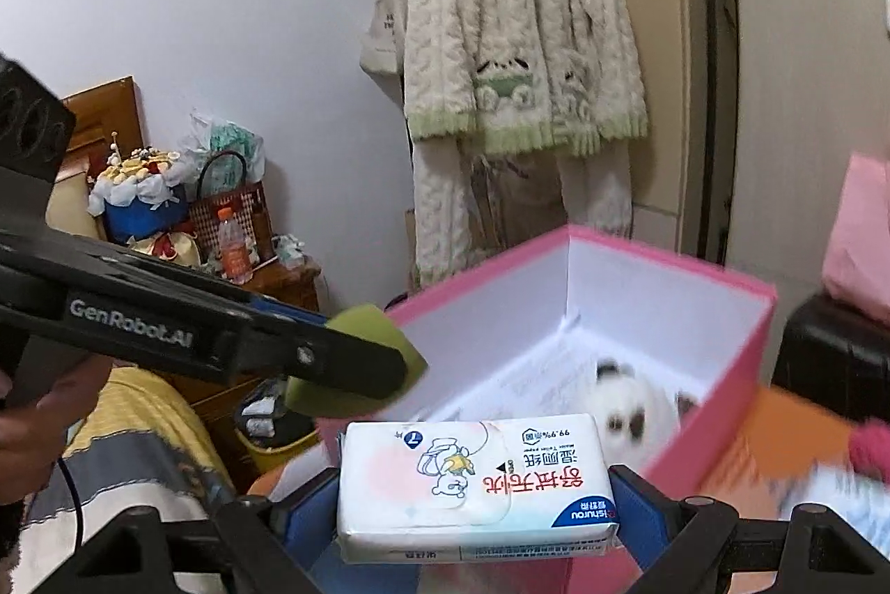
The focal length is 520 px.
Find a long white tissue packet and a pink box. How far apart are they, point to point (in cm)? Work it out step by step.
Long white tissue packet: pixel (430, 491), depth ≈ 12.7 cm
Pink box: pixel (510, 337), depth ≈ 45.5 cm
Difference across the image ≈ 6.7 cm
Depth difference = 45.5 - 12.7 = 32.8 cm
Distance = √(difference across the image² + depth difference²) = √(6.7² + 32.8²) = 33.5 cm
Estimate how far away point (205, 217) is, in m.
1.124
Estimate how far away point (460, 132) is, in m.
0.952
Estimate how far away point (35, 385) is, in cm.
12.7
